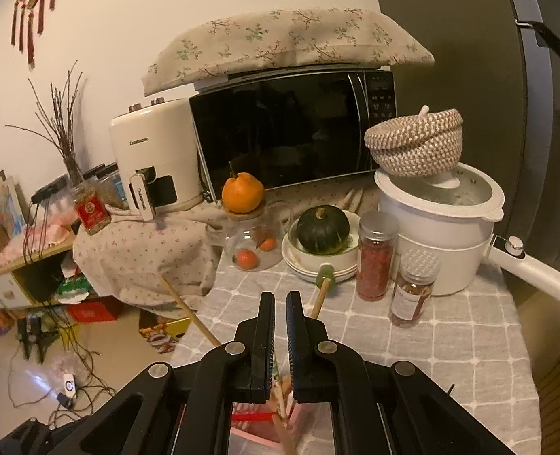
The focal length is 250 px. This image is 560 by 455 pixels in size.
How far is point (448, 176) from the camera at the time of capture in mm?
328

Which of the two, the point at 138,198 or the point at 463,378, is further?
the point at 138,198

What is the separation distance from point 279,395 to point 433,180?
0.363 meters

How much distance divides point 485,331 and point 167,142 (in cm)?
74.6

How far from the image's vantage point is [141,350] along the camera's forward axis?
27.77 inches

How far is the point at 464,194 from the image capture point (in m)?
0.302

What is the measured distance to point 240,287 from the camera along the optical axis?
0.474m

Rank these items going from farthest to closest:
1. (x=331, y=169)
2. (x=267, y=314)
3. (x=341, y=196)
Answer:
(x=341, y=196), (x=331, y=169), (x=267, y=314)

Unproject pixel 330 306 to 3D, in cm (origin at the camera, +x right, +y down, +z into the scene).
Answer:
(8.6, 13.3, 40.1)

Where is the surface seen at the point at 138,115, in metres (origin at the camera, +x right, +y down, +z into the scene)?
(-0.330, -0.263, 0.473)

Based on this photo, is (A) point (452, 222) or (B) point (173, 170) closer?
(A) point (452, 222)

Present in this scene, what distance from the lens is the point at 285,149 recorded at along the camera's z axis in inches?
19.91

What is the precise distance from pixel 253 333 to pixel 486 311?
1.423ft

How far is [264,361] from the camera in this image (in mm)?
72

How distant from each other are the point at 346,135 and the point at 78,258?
804 millimetres

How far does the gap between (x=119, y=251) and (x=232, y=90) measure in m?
0.496

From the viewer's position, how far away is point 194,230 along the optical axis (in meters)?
0.577

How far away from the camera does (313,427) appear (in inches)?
9.25

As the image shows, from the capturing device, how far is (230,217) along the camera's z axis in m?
0.479

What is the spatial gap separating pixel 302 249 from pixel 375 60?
41.7 centimetres

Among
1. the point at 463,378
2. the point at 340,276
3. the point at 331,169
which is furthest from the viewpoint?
the point at 331,169

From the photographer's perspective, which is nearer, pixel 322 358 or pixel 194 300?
pixel 322 358

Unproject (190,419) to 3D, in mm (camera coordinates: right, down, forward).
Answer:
(-23, 48, 46)
